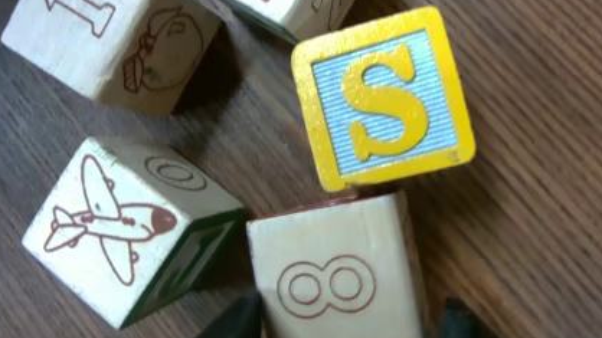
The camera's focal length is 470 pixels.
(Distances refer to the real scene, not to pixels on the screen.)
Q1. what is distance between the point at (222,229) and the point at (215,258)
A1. 0.014 meters

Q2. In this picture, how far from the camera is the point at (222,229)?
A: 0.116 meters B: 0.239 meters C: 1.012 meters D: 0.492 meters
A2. A

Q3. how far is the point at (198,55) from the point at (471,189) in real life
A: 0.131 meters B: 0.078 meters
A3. B

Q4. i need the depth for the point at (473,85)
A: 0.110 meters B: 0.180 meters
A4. A

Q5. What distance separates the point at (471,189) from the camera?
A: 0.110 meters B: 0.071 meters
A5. A

